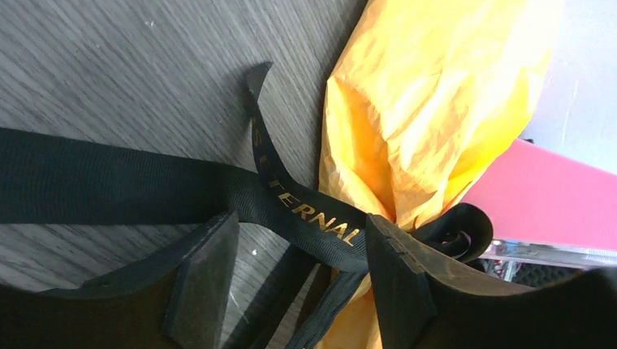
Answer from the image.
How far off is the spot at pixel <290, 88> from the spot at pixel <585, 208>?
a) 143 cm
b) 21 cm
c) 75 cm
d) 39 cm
b

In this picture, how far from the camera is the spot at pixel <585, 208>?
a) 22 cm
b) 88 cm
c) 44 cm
a

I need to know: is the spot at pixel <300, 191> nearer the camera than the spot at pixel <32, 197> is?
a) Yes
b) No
b

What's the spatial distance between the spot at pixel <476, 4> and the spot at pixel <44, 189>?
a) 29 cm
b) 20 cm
b

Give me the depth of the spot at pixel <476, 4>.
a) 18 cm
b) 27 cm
a

